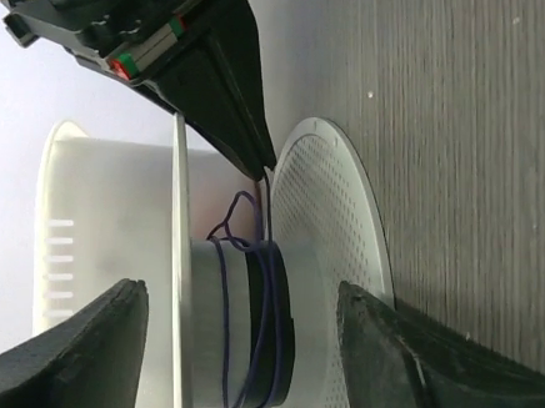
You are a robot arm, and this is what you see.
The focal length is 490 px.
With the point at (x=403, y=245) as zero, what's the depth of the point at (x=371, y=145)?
24 mm
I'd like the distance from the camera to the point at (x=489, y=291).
108 mm
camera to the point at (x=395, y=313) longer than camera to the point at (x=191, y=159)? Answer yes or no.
no
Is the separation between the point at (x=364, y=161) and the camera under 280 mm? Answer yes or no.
yes
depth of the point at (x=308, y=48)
248 mm
